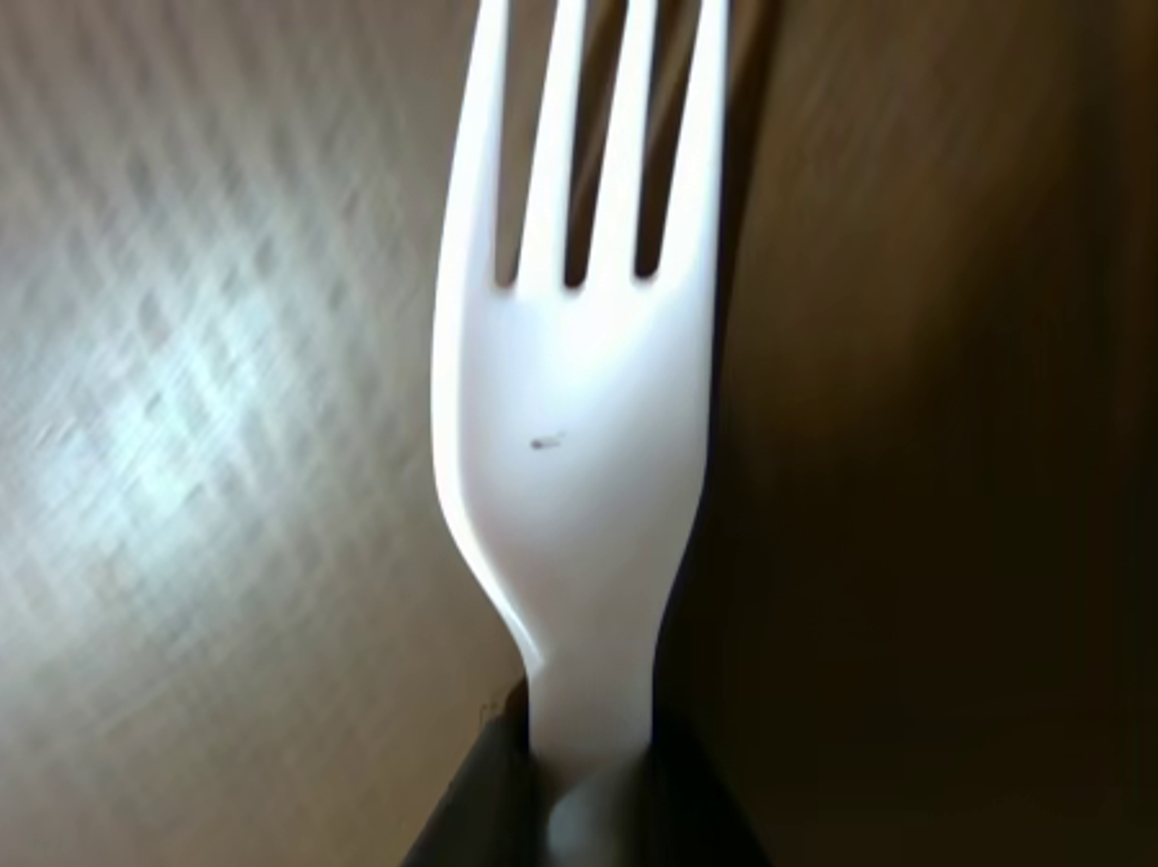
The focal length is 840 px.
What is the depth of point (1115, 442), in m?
0.080
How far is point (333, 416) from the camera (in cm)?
8.2
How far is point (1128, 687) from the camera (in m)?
0.091
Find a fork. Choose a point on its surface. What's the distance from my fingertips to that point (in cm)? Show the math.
Where the fingertips would meet: at (569, 762), depth: about 9.5 cm
Fork: at (573, 365), depth: about 7.9 cm
Ahead = object depth - fingertip depth = 7.9 - 9.5 = -1.6 cm
Right of the fingertips: about 0.1 cm
Down from the fingertips: about -4.3 cm
Distance = sqrt(ahead^2 + right^2 + down^2) = sqrt((-1.6)^2 + 0.1^2 + (-4.3)^2) = 4.6 cm
